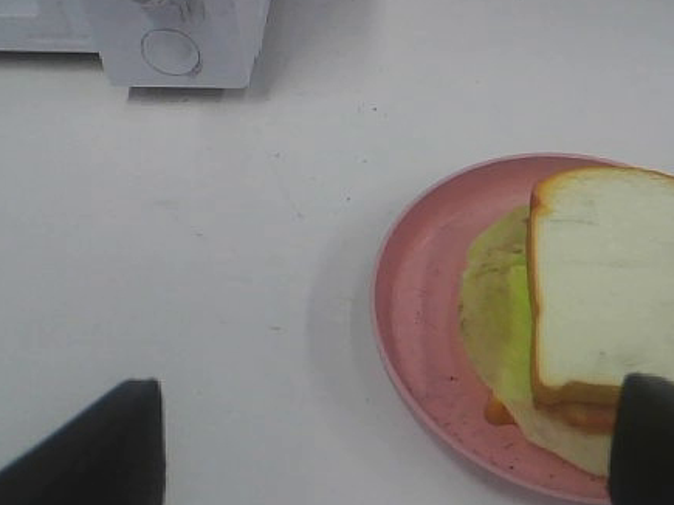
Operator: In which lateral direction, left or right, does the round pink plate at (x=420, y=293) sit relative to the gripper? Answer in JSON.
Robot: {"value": "right"}
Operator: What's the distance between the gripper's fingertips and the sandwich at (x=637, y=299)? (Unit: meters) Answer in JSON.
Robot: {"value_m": 0.274}
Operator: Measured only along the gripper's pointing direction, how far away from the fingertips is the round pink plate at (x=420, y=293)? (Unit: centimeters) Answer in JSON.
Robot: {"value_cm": 28.3}
